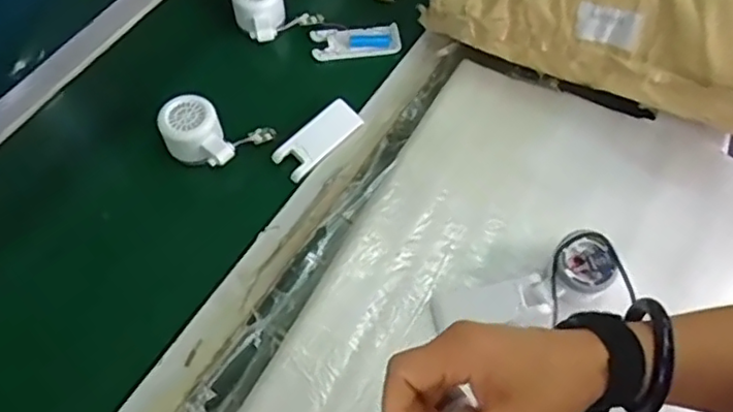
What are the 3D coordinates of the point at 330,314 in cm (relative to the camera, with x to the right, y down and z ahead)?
(-3.3, 10.2, 61.7)

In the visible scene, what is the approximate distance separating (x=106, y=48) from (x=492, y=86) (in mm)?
462

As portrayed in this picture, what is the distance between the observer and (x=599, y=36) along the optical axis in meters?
0.635

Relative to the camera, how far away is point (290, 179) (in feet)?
2.262

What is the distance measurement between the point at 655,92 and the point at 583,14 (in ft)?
0.361

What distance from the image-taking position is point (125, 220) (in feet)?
2.681

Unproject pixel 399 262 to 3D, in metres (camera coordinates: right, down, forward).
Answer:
(0.032, 0.055, 0.638)

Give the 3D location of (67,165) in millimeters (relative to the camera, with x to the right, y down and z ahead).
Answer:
(-359, -49, 795)

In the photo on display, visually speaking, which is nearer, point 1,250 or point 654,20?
point 654,20

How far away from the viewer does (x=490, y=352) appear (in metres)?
0.348

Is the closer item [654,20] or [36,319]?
[654,20]

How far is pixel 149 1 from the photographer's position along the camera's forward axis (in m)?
0.791

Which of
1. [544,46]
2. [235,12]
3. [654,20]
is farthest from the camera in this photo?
[235,12]

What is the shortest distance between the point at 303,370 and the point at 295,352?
18mm

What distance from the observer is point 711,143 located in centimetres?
69.1

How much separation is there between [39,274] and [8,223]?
0.227 feet

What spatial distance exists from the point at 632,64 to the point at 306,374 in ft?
1.405

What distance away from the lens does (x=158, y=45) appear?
0.781 meters

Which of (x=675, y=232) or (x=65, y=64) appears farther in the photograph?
(x=65, y=64)

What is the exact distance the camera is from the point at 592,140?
72.4 centimetres

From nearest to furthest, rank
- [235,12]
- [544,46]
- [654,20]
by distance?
[654,20]
[544,46]
[235,12]

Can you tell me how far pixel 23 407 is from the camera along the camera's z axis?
769 millimetres

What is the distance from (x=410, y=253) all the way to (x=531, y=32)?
26.0 cm
